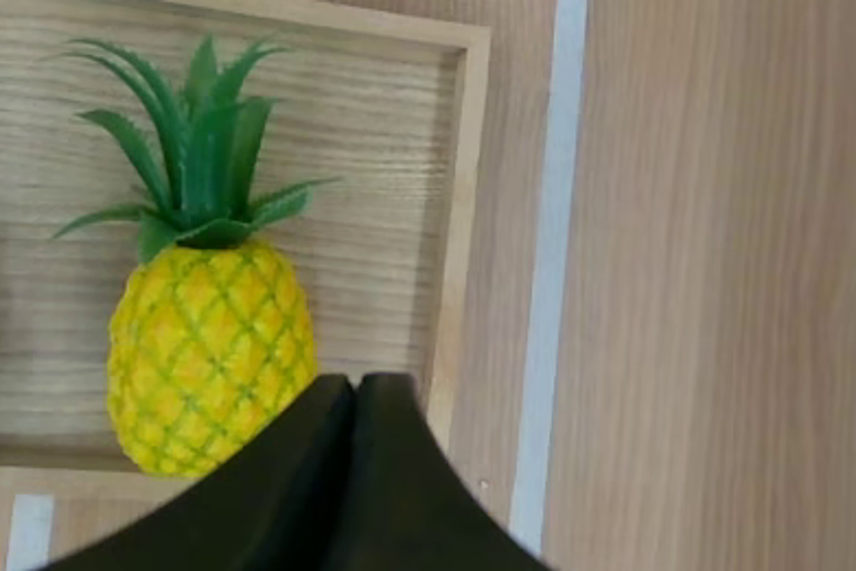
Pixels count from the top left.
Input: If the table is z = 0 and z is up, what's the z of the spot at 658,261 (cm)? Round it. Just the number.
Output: 0
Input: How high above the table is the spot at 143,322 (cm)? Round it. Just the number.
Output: 6
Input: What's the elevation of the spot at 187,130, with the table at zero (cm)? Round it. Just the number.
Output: 6
